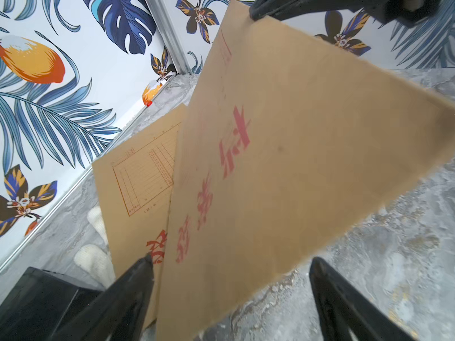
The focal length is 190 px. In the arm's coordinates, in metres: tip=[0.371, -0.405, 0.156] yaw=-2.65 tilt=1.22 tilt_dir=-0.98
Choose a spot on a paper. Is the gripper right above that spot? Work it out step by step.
Paper: at (133, 171)
Where the gripper would land: (265, 308)
Gap right in the picture ≈ -0.216 m
Gap up in the picture ≈ 0.198 m
Picture right, in the arm's axes = (cos(yaw), sin(yaw)) = (cos(-2.65), sin(-2.65)) = (-0.882, -0.472)
Picture up, in the arm's axes = (-sin(yaw), cos(yaw)) = (0.472, -0.882)
Move = gap right · picture right + gap up · picture up = -0.216 · (-0.882, -0.472) + 0.198 · (0.472, -0.882) = (0.284, -0.073) m
New position = tip + move = (0.371, -0.405) + (0.284, -0.073) = (0.655, -0.478) m
Distance to move = √(0.284² + (-0.073)²) = 0.293 m
Lined up (within 0.02 m)? 0.293 ≥ 0.02, so no
